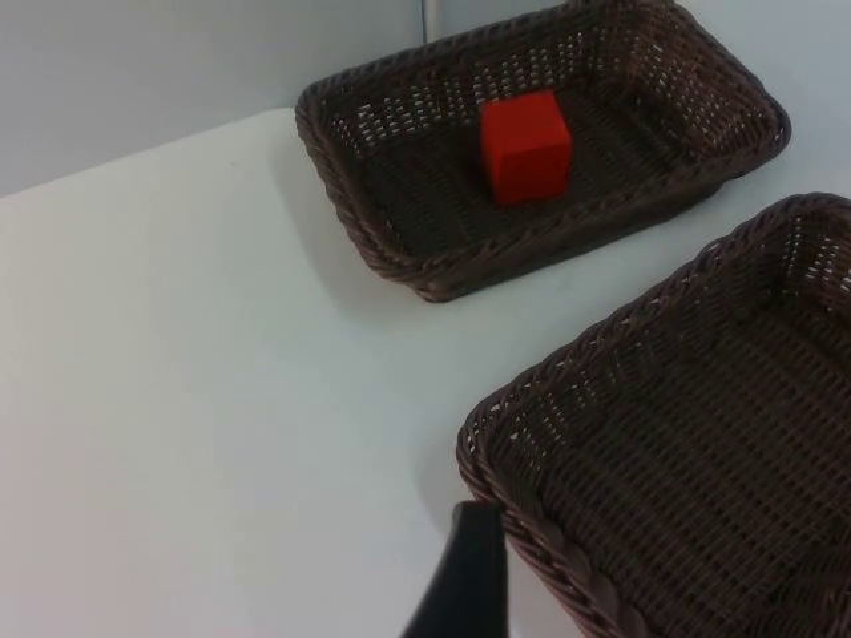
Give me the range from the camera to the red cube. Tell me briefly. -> In this image, the depth of the red cube is roughly 52.6 cm.
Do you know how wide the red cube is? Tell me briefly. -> The width across the red cube works out to 5.7 cm.
